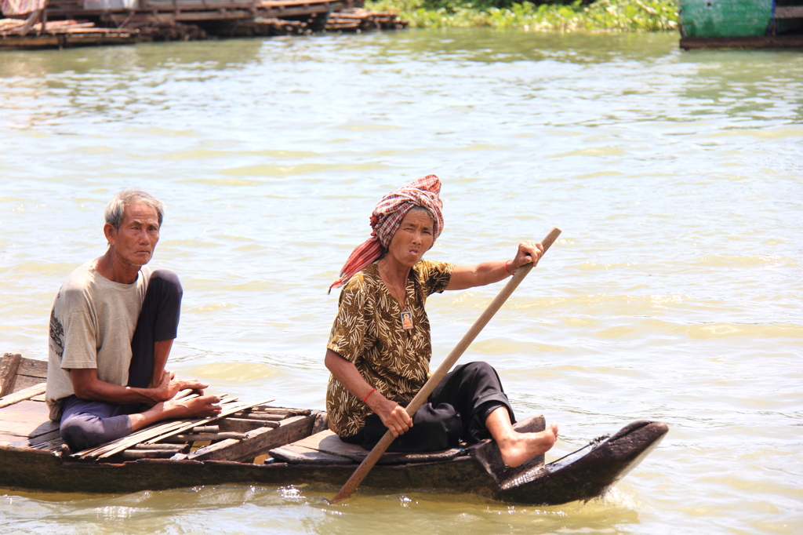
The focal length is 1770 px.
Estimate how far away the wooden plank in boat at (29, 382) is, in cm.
856.2
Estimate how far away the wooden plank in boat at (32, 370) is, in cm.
861.7
